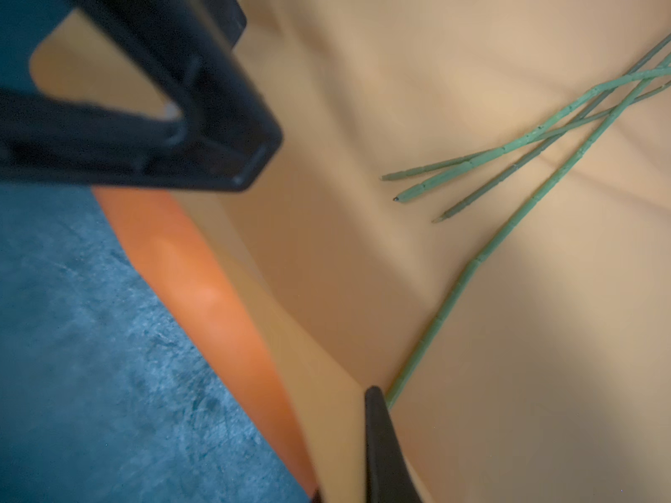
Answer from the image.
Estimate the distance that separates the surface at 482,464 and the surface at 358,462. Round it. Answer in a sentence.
From the surface at 482,464 to the surface at 358,462 it is 15 cm.
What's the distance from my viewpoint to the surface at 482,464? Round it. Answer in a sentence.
The distance between the camera and the surface at 482,464 comes out to 16 cm.
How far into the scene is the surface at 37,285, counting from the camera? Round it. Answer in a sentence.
The depth of the surface at 37,285 is 13 cm.
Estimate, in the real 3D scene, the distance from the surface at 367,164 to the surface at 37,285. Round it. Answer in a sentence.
The distance separating the surface at 367,164 and the surface at 37,285 is roughly 15 cm.
